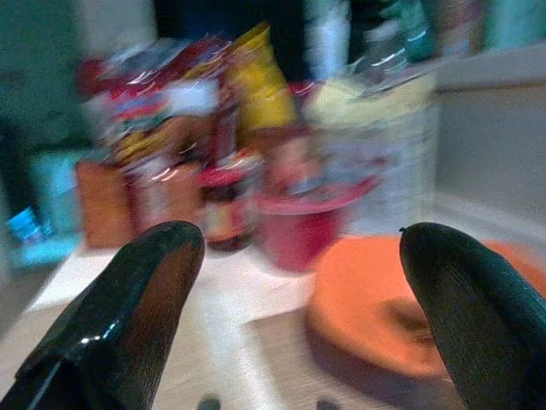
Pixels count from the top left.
(1) the depth at the spot at (172, 255)? Tell me briefly.
Solution: Depth: 7.9 centimetres.
(2) Estimate, in the real 3D scene, the distance from the spot at (293, 376) to the spot at (172, 255). Tell me briefly.
Solution: Around 21.6 centimetres.
(3) Judging by depth only, is the spot at (293, 376) nearer to the viewer than the spot at (261, 272)? Return a boolean.
Solution: true
(4) Is the spot at (246, 389) located more distant from the camera compared to the spot at (157, 113)? Return a boolean.
Solution: false
(5) Could you tell me how far apart the spot at (157, 113) and the spot at (252, 242) really are? Tell me briefly.
Solution: Approximately 21.9 centimetres.
(6) how far away is the spot at (87, 85) from the camera in this shot
Tell me briefly.
Solution: Approximately 45.4 centimetres.
(7) Roughly how far is the spot at (246, 389) from the spot at (261, 272) in the actual scene? Answer in a sentence.
Solution: It's about 18.4 centimetres.
(8) Quick one: depth of the spot at (252, 242)? Tell me briefly.
Solution: 49.3 centimetres from the camera.
